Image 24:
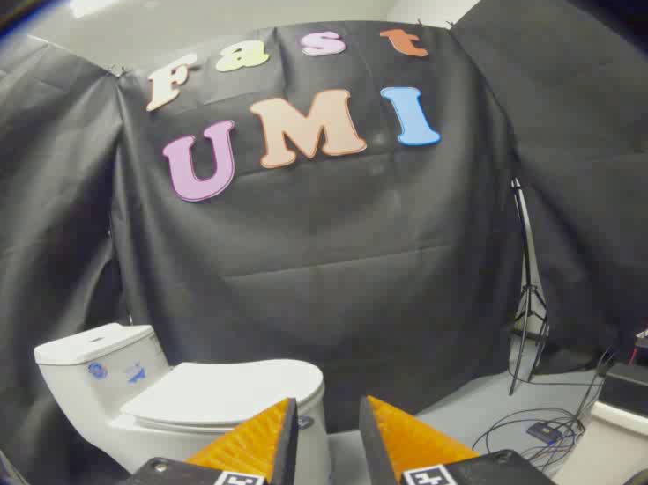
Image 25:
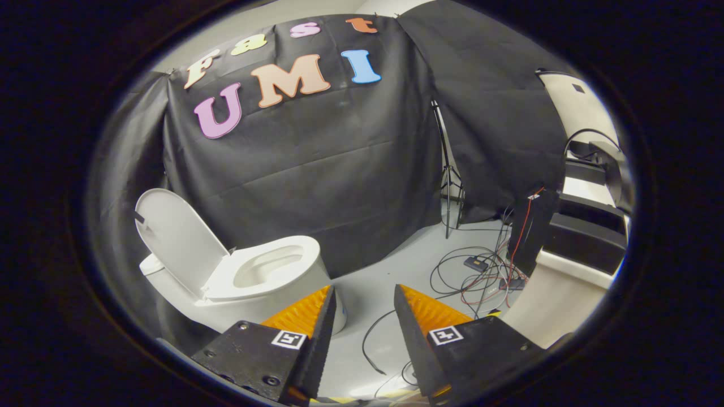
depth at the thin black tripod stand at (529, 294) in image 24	95.7 cm
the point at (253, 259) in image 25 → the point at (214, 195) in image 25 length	42.1 cm
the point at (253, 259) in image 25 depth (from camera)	62.8 cm
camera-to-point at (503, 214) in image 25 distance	97.7 cm
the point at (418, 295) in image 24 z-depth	86.3 cm
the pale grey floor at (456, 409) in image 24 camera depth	79.0 cm
